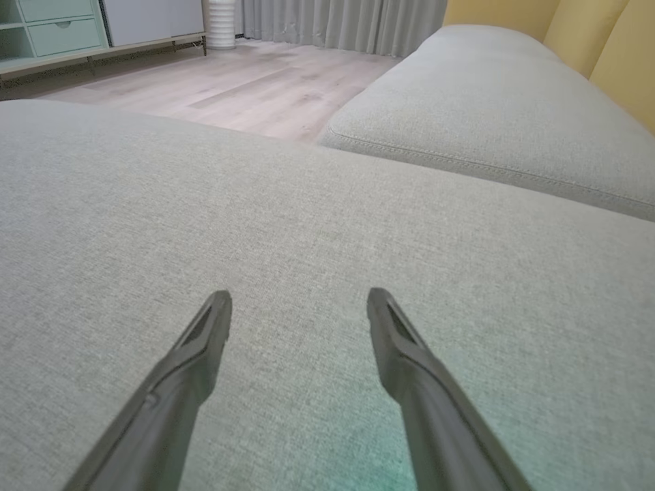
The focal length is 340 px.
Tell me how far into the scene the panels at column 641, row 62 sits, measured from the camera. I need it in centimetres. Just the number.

86

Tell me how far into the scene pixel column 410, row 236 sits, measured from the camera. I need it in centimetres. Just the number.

21

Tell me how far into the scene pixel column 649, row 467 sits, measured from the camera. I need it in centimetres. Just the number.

12

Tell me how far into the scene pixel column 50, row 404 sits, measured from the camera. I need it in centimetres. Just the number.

11

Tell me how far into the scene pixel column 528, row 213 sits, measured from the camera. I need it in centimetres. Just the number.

27

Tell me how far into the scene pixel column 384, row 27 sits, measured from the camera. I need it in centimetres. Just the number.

318

